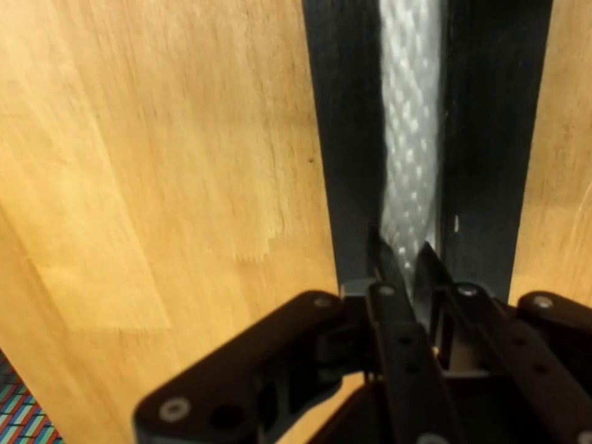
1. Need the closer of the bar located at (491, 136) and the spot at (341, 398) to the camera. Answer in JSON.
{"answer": "bar located at (491, 136)"}
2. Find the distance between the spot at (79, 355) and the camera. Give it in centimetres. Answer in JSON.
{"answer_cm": 34}
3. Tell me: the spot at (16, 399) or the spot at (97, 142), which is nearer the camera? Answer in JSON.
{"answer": "spot at (97, 142)"}
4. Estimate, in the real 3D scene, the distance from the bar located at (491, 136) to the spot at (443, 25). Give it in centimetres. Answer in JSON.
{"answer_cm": 4}
